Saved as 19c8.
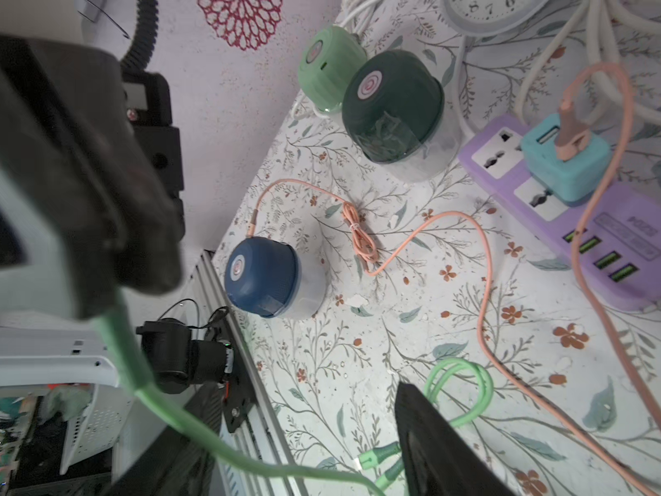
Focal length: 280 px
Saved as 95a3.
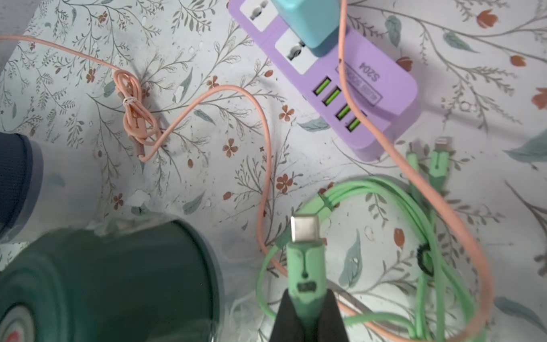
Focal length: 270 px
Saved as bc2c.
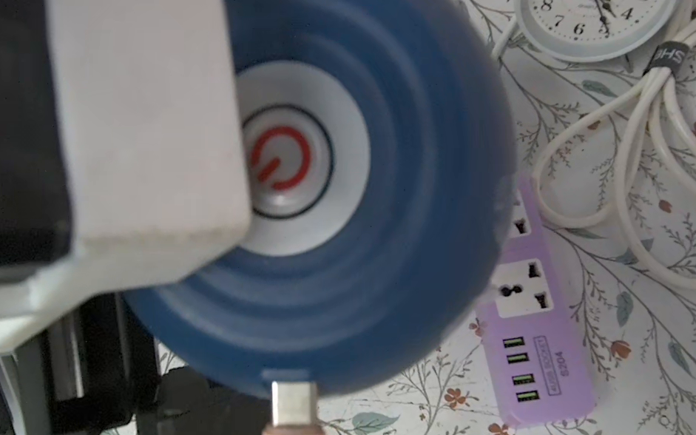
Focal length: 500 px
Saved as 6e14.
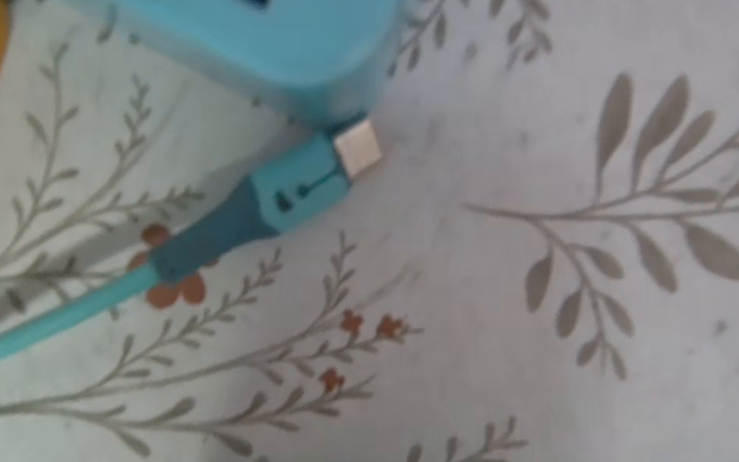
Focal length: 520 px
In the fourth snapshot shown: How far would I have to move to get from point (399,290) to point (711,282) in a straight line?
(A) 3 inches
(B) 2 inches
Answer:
(B)
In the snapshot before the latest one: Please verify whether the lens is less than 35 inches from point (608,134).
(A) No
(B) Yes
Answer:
(B)
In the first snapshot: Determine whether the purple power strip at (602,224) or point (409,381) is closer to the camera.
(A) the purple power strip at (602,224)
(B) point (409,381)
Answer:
(A)
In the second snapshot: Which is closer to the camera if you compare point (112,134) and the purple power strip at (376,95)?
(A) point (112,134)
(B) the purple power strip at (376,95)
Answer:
(B)
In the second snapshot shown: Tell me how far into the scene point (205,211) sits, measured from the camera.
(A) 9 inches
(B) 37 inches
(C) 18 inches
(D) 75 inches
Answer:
(A)
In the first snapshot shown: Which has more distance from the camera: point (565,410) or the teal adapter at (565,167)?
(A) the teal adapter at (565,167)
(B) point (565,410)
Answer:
(B)
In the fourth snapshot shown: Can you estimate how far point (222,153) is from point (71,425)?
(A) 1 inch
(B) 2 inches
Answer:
(B)
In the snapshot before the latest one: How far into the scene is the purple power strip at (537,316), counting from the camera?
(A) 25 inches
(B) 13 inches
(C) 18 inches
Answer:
(B)
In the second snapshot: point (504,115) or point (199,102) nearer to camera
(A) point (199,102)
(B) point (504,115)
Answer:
(B)
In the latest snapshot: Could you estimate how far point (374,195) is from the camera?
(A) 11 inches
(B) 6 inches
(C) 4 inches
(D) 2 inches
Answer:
(C)
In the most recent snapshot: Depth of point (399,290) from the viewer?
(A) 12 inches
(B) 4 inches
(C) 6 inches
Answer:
(B)
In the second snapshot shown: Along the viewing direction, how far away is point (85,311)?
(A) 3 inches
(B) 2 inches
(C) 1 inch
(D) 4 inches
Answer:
(D)
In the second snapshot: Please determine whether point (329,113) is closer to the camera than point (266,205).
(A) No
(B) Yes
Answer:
(B)
